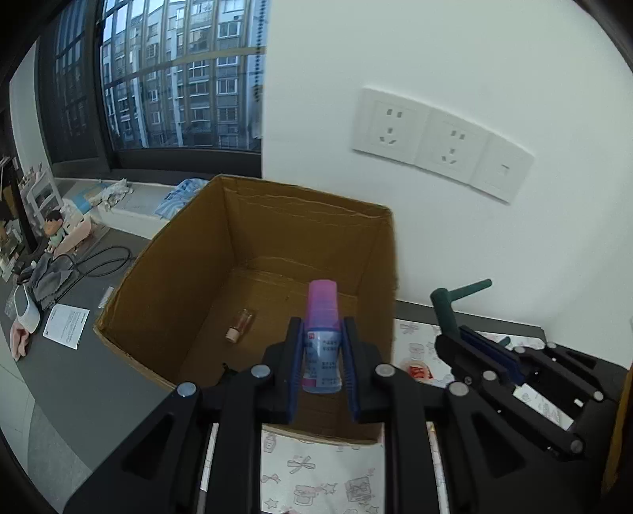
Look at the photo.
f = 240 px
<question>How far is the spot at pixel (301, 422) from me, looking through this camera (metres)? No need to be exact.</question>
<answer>The spot at pixel (301, 422) sits about 0.31 m away.</answer>
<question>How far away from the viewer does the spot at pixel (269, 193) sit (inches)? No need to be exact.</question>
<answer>I'd estimate 14 in.</answer>
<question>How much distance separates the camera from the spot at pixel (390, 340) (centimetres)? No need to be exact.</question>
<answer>Approximately 20 cm.</answer>
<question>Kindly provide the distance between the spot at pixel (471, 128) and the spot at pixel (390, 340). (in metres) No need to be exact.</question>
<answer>Roughly 0.27 m in a straight line.</answer>
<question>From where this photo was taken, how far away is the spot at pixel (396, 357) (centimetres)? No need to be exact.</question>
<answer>It's about 41 cm away.</answer>
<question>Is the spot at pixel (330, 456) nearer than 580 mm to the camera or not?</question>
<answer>Yes</answer>
